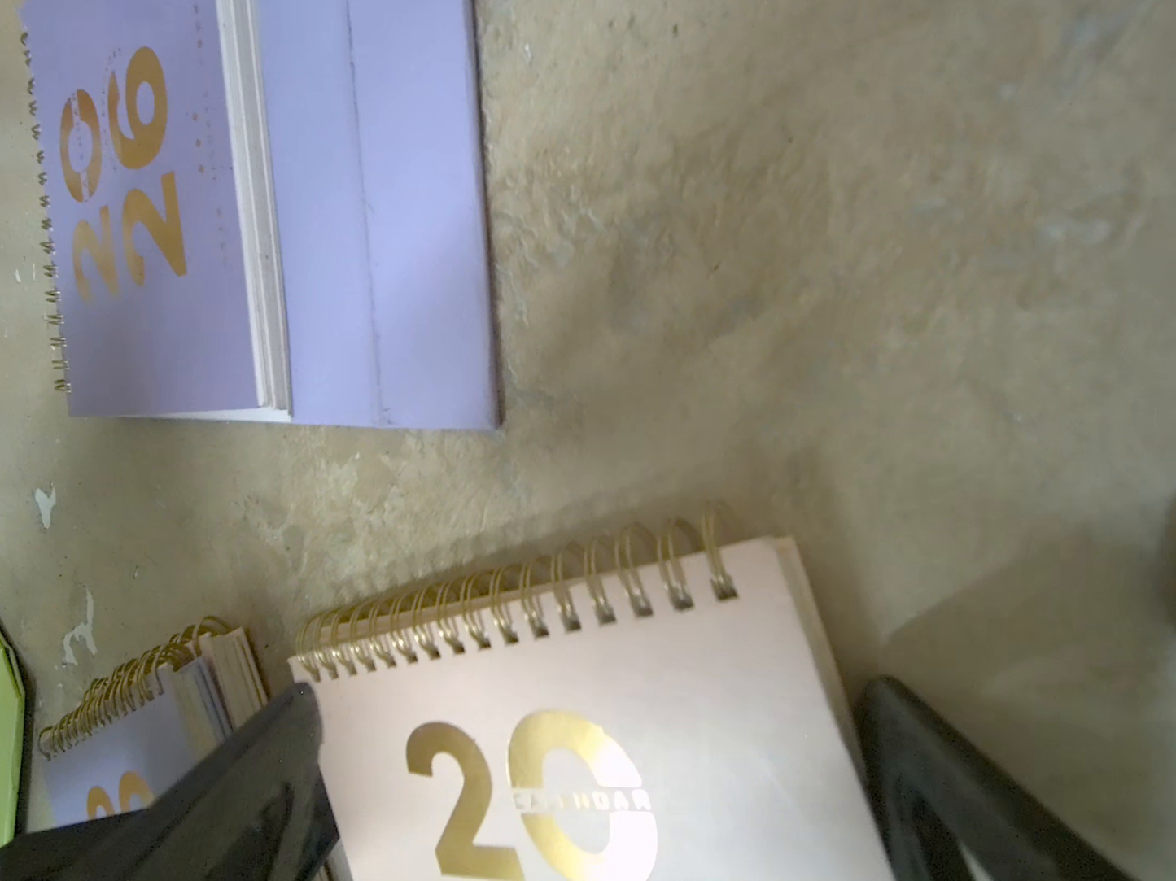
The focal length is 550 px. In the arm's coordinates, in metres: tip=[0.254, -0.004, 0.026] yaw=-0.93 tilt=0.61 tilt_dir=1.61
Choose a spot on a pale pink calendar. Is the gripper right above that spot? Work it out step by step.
Pale pink calendar: at (573, 758)
Going straight down, the gripper lands at: (618, 680)
Error right in the image ~ -0.010 m
Error up in the image ~ -0.020 m
Image right, in the arm's axes = (cos(yaw), sin(yaw)) = (cos(-0.93), sin(-0.93)) = (0.598, -0.802)
Image up, in the arm's axes = (-sin(yaw), cos(yaw)) = (0.802, 0.598)
Move = error right * image right + error up * image up = -0.010 * (0.598, -0.802) + (-0.020) * (0.802, 0.598) = (-0.022, -0.004) m
New position = tip + move = (0.254, -0.004) + (-0.022, -0.004) = (0.232, -0.008) m
Distance to move = sqrt((-0.022)**2 + (-0.004)**2) = 0.022 m
Lined up (within 0.02 m)? 0.022 >= 0.02, so no
